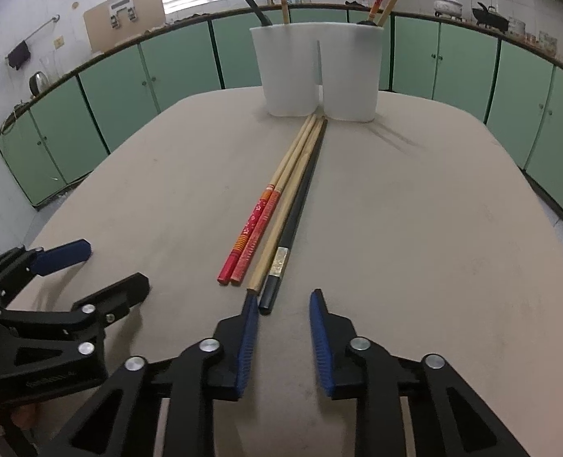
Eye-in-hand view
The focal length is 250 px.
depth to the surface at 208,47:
115.5 centimetres.
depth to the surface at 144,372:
6.1 centimetres.
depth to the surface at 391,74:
165.4 centimetres.
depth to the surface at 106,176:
26.4 centimetres.
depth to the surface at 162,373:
6.7 centimetres.
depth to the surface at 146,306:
13.2 centimetres.
